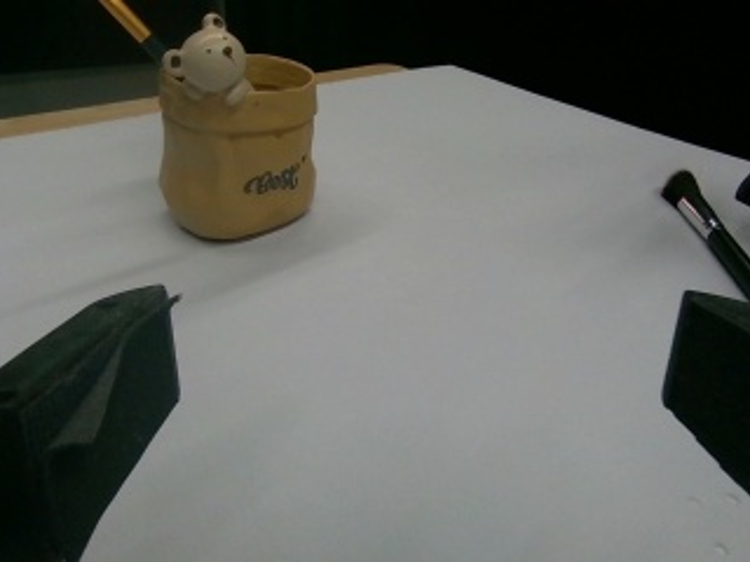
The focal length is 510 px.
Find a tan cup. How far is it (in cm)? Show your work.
Position in the image: (237, 169)
Endpoints: (165, 147), (310, 147)
Apparent size = 310 - 165 = 145 px
Physical size ≈ 7.3 cm
Depth = focal length · physical size / apparent size = 510 · 7.3 / 145 = 25.7 cm
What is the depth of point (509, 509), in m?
0.16
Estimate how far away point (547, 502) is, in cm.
16.6
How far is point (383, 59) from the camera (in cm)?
150.3
